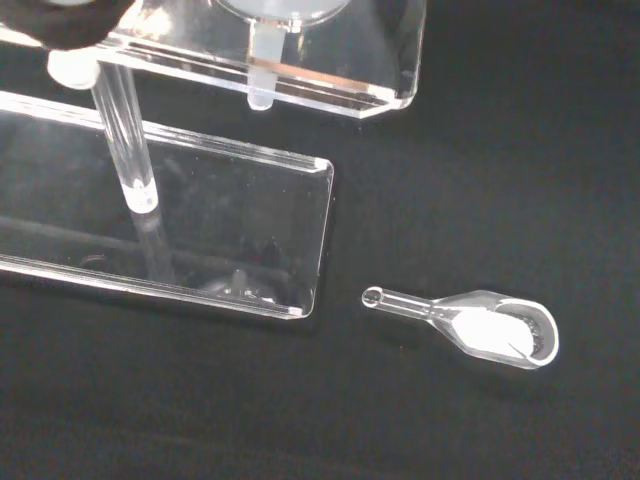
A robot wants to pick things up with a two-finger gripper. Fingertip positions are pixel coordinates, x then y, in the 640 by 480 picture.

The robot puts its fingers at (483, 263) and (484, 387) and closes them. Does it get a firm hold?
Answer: Yes

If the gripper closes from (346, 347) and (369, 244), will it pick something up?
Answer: No

